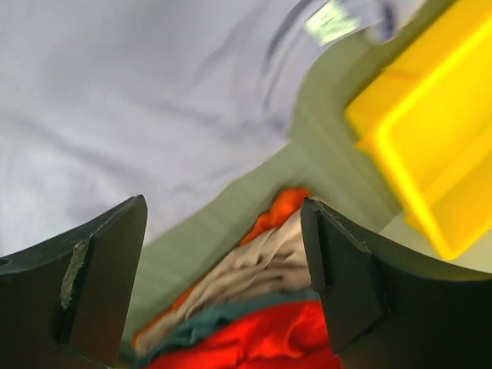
[request] Looking at the image, is the yellow tray at pixel (x=426, y=118) situated on the gripper's left or right? Return JSON.
[reply] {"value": "right"}
[request] Give the horizontal offset in the image from the fingertips to the small size label at pixel (x=329, y=24). In metres, please. Return JSON. Positive means right.
[reply] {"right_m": 0.076}
